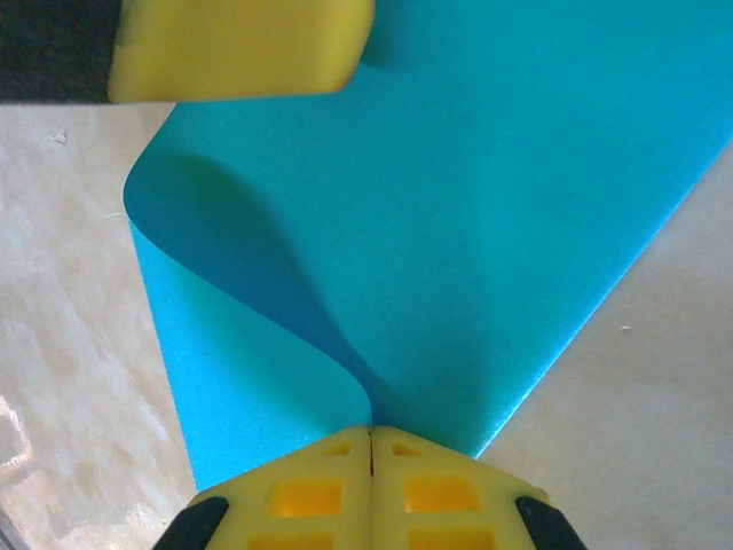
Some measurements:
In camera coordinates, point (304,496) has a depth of 0.071 m.
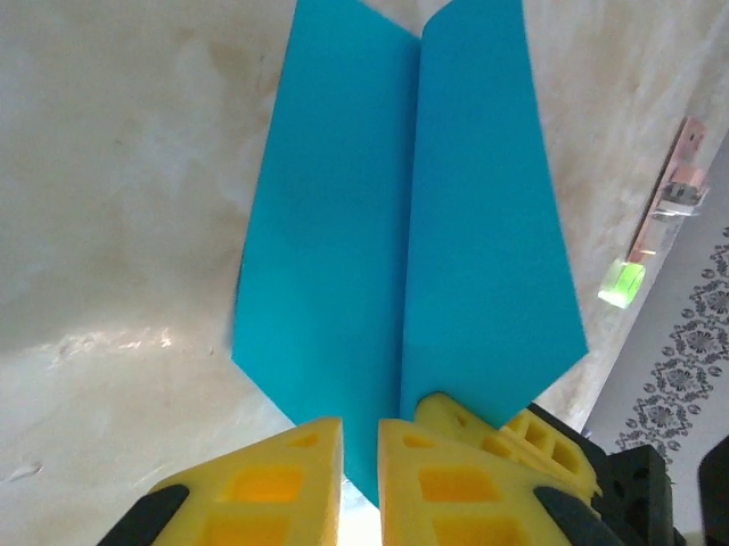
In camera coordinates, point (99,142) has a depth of 0.086 m.
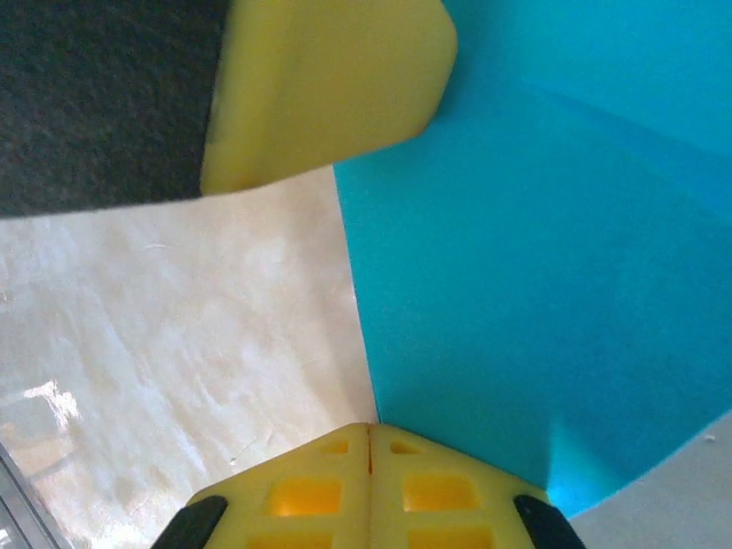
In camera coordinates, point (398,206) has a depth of 0.079 m.
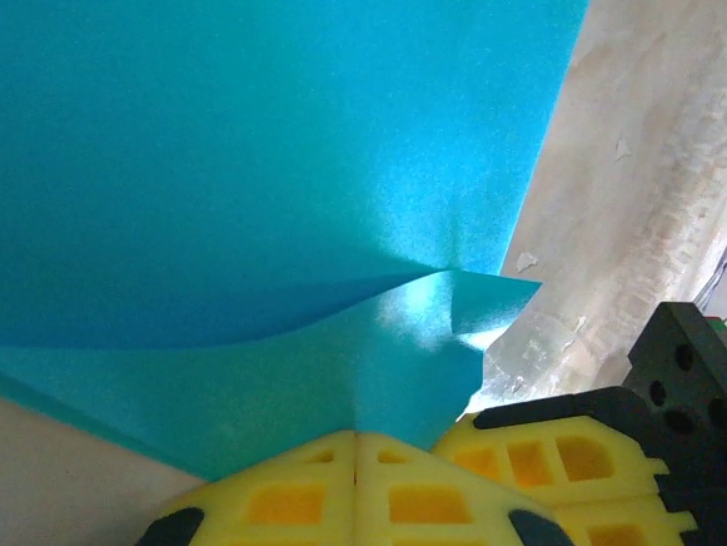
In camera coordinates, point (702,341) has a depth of 0.122 m.
